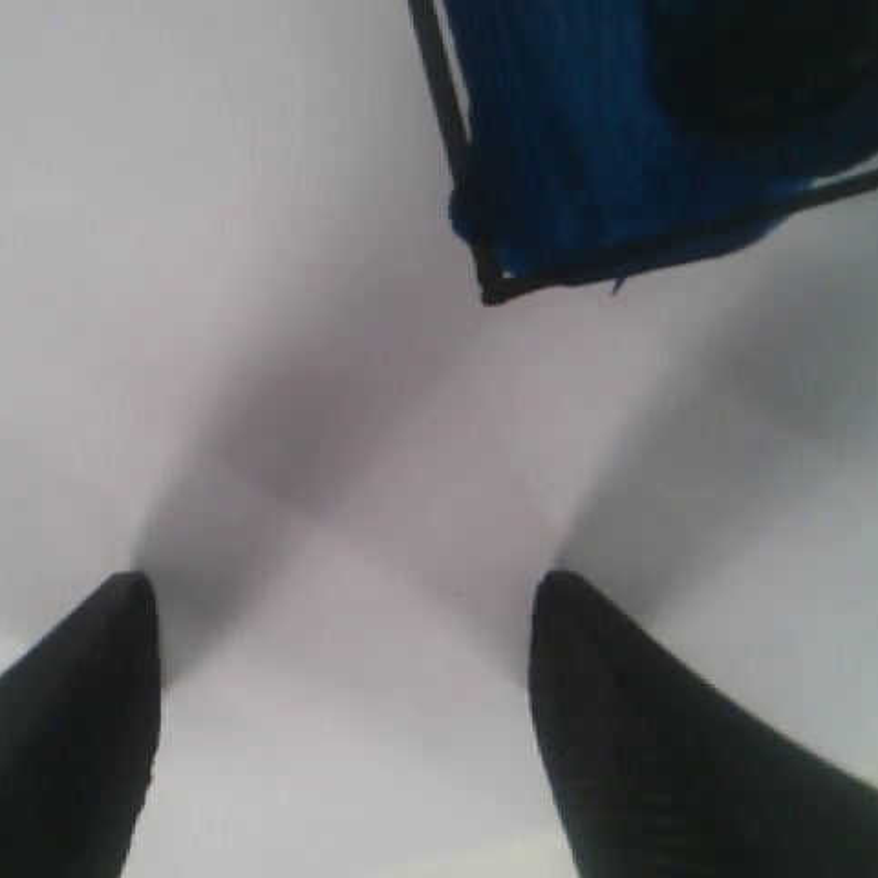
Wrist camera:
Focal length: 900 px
Looking at the image, are the gripper's fingertips to the left or to the right of the drawn square at [610, 149]?
left
what vertical direction in the picture gets the gripper closer to the drawn square at [610, 149], down or up?
up
